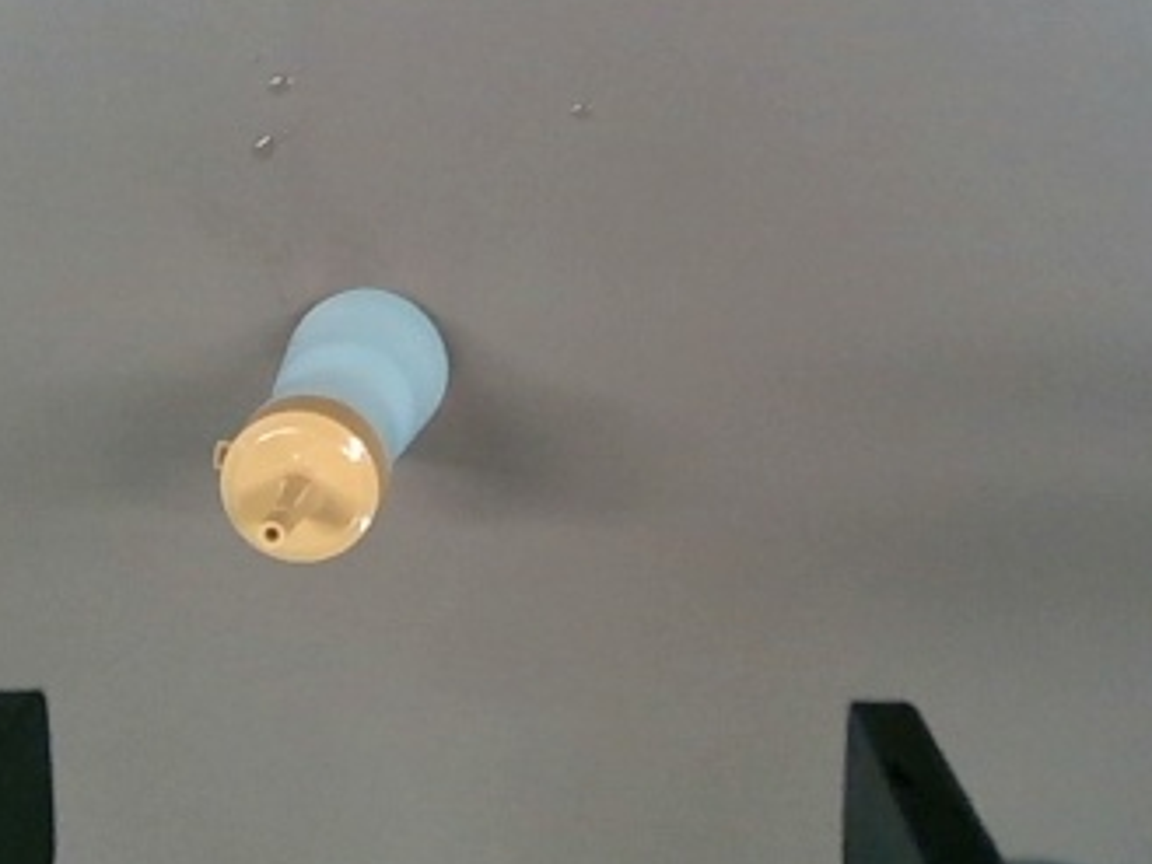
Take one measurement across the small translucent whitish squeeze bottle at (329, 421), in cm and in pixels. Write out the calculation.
True span ≈ 4.7 cm
Edges: (275, 387), (390, 461)
Apparent span = √((390 − 275)² + (461 − 387)²) = 137 px
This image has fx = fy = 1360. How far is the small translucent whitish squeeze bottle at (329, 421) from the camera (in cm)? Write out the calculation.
Distance from the camera = focal length × true span / apparent span = 1360 × 4.7 / 137 = 46.7 cm
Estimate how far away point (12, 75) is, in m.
0.58
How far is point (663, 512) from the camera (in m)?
0.61
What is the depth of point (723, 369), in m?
0.60
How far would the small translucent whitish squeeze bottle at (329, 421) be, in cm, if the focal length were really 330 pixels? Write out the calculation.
Distance from the camera = focal length × true span / apparent span = 330 × 4.7 / 137 = 11.3 cm
